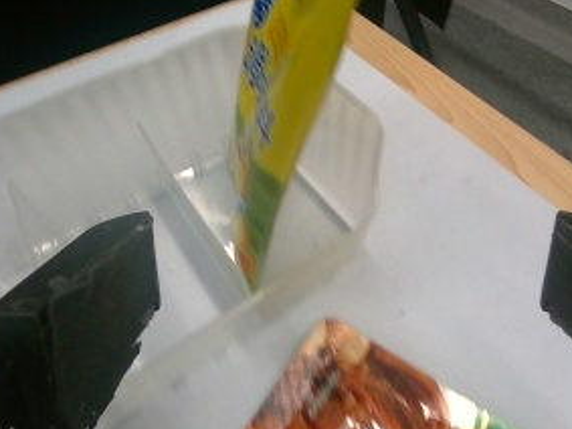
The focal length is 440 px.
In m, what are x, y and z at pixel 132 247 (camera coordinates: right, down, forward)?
(-0.028, 0.006, 0.082)

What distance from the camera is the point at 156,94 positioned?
0.268m

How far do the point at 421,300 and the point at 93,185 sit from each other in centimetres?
21.2

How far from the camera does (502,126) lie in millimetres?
353

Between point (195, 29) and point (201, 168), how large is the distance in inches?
7.89

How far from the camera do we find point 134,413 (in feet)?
0.756

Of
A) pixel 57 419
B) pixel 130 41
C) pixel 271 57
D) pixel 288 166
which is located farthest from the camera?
pixel 130 41

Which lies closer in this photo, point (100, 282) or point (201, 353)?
point (100, 282)

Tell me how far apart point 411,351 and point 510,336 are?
0.055 m

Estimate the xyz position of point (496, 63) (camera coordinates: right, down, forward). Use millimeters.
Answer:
(684, -490, 1375)

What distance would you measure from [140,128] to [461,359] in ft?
0.751

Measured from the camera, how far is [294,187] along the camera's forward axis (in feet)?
1.007

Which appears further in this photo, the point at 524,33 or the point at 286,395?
the point at 524,33

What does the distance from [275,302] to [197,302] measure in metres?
0.056

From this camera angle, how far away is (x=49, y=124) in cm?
24.6

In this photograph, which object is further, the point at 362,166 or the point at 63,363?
the point at 362,166

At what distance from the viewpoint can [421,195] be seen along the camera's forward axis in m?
0.293

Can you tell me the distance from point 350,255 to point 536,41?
1547 millimetres

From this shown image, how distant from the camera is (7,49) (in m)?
1.092

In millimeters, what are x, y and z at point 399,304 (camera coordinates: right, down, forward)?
(65, 52, 250)

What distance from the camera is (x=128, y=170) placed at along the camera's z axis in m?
0.290

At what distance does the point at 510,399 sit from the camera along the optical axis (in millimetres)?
216

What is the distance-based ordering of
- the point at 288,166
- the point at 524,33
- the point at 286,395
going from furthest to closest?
1. the point at 524,33
2. the point at 286,395
3. the point at 288,166
